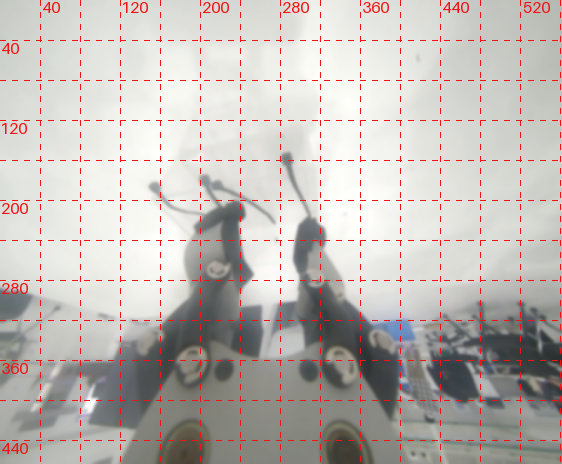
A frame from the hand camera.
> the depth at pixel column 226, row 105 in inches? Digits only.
4.5
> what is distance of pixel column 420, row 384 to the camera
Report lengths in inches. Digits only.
167.1
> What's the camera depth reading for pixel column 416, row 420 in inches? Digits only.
159.2
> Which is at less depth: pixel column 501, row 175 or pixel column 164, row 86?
pixel column 164, row 86
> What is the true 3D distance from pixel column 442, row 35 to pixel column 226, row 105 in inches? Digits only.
4.2
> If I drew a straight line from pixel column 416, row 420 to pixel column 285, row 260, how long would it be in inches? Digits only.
244.3
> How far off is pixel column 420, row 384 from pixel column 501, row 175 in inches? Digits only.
241.9
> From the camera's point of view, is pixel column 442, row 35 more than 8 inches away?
No
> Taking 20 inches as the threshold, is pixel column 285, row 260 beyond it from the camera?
No
